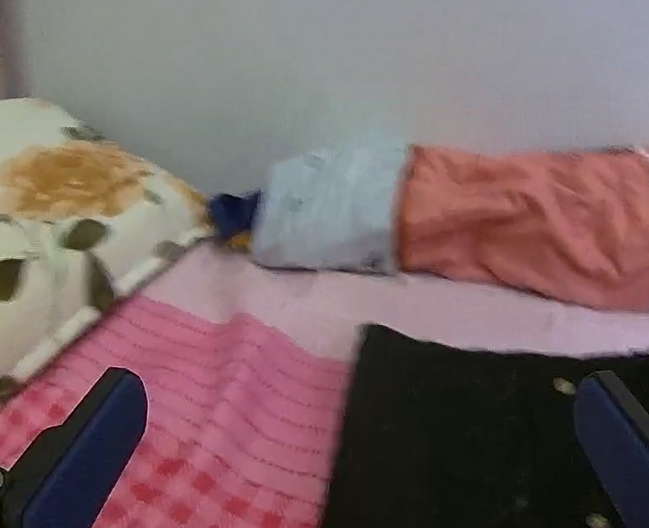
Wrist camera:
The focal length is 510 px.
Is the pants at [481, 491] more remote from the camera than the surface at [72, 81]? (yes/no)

No.

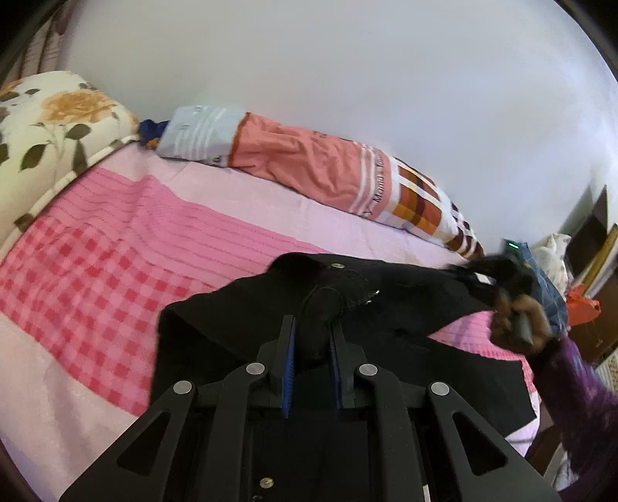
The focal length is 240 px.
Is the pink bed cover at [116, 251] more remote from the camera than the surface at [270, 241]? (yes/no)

No.

